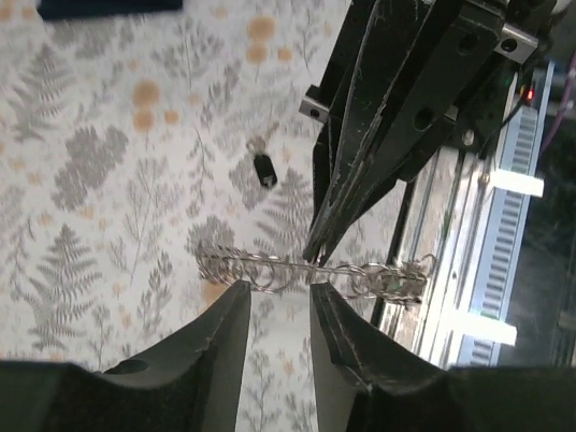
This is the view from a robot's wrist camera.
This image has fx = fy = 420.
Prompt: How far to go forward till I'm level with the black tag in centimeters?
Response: Approx. 32.0cm

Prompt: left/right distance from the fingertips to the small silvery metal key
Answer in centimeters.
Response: 3.3cm left

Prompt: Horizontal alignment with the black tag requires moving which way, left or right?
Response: Left

